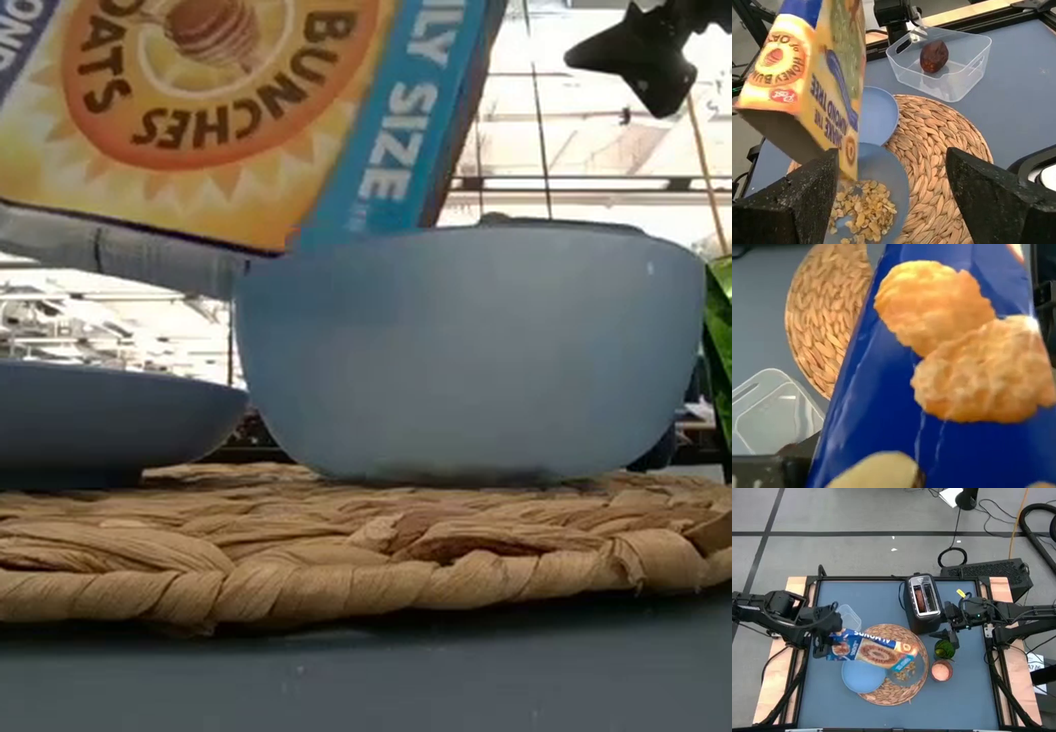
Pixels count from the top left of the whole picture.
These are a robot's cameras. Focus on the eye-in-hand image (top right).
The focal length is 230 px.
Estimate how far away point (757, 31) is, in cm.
60.0
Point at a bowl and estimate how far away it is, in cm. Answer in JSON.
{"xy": [875, 194], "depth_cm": 34.7}
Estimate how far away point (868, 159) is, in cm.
37.0
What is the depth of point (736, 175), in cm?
164.3
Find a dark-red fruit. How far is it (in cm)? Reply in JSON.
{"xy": [934, 56], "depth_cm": 51.0}
